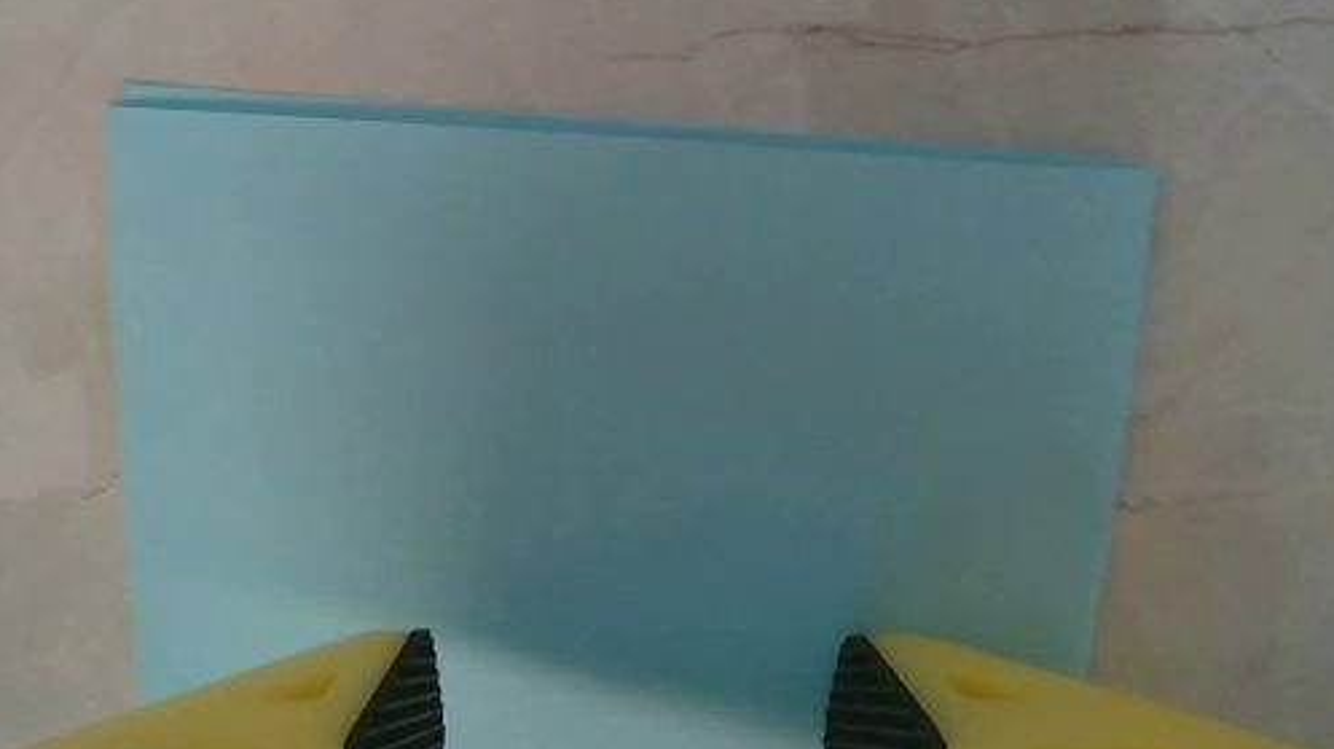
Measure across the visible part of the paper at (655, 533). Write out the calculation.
Real size ≈ 9.6 cm
Opposite edges: (125, 492), (1101, 568)
Size in pixels = √((1101 - 125)² + (568 - 492)²) = 979 px
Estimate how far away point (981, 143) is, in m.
0.081
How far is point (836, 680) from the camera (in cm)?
9.3
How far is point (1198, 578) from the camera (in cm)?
8.2
